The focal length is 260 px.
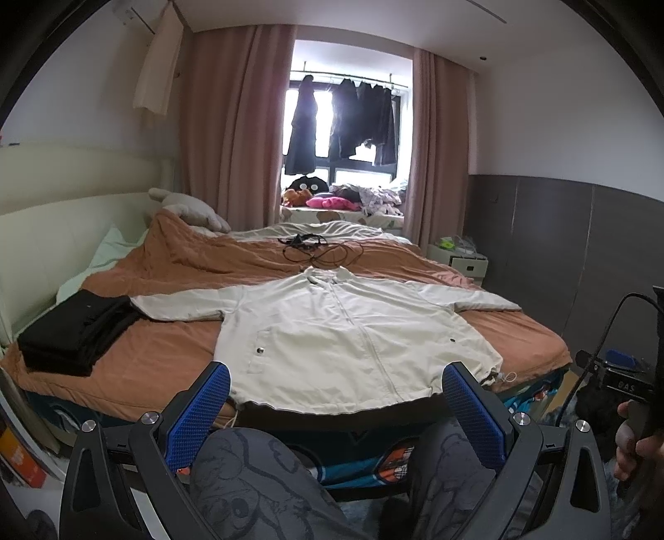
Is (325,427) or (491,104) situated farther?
(491,104)

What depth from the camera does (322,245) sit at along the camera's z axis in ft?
4.182

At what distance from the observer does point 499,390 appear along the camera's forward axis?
18.41 inches

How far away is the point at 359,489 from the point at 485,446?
64.0 cm

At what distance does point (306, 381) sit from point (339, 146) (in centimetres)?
234.1

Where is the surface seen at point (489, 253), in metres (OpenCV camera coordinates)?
(1.356, -0.315, 1.918)

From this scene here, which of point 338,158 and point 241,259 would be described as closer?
point 241,259

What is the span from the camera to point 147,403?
33.4cm

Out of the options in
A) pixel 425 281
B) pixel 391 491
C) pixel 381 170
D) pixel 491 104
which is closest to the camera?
pixel 391 491

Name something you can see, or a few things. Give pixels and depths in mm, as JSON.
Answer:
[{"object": "cream zip-up jacket", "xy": [332, 328], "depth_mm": 607}, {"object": "orange bedspread", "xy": [158, 353], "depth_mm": 465}]

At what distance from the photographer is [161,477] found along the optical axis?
43mm

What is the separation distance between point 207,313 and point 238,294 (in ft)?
0.651

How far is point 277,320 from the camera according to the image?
66.7 centimetres

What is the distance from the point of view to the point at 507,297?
1713 millimetres

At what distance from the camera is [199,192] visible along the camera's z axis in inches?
67.83

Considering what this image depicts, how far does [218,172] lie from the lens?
5.568ft

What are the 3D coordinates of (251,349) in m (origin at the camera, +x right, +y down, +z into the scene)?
(-0.174, 0.127, 0.519)

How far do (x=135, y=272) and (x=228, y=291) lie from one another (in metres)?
0.496
